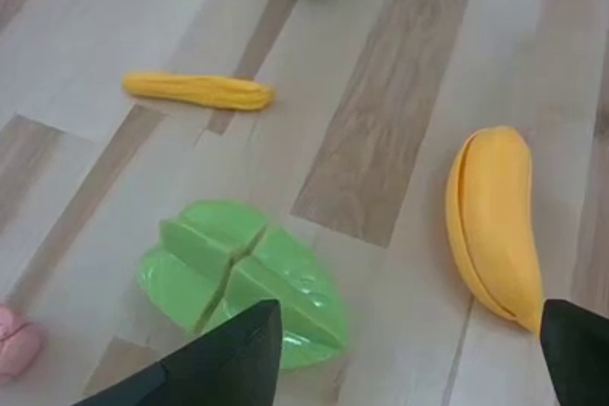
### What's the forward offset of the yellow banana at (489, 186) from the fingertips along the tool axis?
0.108 m.

